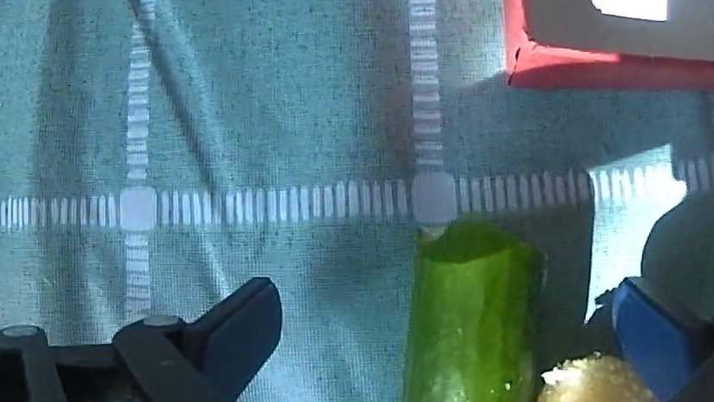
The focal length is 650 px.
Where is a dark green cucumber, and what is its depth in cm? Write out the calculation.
Position in the image: (468, 381)
Opposite edges: (408, 339), (530, 350)
Size in the image = sqrt((530 - 408)^2 + (350 - 339)^2) = 122 px
Real size ≈ 2.9 cm
Depth = focal length * real size / size in the image = 650 * 2.9 / 122 = 15.5 cm
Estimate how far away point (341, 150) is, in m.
0.181
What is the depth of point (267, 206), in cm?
17.8
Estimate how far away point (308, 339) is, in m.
0.169
